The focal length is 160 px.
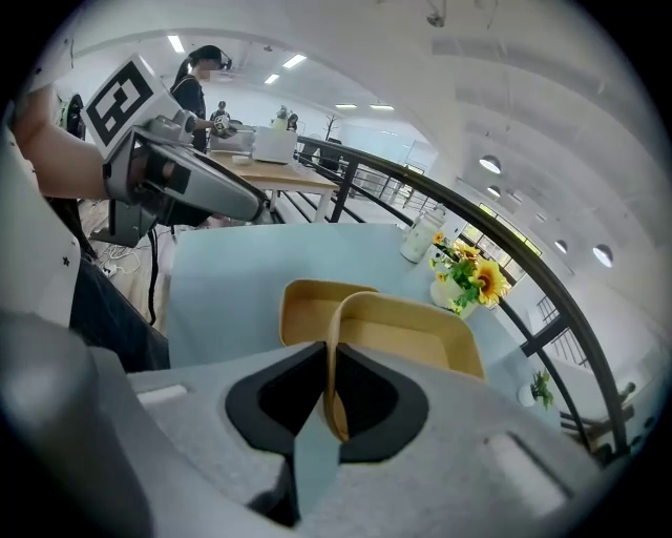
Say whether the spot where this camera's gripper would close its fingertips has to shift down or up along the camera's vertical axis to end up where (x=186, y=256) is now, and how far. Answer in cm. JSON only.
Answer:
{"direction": "up", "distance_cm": 6.8}

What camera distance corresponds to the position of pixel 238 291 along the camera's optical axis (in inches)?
9.00

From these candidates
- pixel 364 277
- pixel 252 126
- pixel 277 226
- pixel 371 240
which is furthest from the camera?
pixel 252 126

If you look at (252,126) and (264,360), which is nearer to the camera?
(264,360)

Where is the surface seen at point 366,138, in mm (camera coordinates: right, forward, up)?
(1094, 4282, 4086)

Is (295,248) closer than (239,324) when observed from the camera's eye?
No

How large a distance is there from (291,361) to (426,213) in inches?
19.53

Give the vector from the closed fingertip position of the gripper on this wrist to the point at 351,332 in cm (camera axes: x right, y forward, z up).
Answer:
(2.5, 4.0, -1.2)

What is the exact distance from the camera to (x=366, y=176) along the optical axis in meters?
3.573

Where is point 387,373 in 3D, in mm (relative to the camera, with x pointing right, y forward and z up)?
(26, 65, -52)

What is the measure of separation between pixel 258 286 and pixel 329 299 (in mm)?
119

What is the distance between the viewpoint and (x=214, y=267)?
244 mm

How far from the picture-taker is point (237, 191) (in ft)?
0.349

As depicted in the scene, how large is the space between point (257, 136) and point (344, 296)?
1.210 m

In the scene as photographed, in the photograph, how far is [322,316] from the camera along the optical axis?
0.781ft

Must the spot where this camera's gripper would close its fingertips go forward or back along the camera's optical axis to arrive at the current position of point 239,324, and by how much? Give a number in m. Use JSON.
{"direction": "forward", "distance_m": 0.086}

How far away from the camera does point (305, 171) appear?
1.042 metres

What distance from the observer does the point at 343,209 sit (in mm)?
1153

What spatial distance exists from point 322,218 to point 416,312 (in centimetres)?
105.6

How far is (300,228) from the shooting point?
425mm

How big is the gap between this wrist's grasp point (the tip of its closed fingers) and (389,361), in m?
0.048

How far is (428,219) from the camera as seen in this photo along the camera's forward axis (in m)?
0.412

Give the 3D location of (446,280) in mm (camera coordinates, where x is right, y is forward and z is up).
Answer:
(253, 311, -33)

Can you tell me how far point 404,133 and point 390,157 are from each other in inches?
33.75

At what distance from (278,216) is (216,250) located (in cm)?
174.3

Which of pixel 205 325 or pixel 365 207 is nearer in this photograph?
pixel 205 325

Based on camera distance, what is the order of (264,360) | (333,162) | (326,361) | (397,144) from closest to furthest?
1. (264,360)
2. (326,361)
3. (333,162)
4. (397,144)
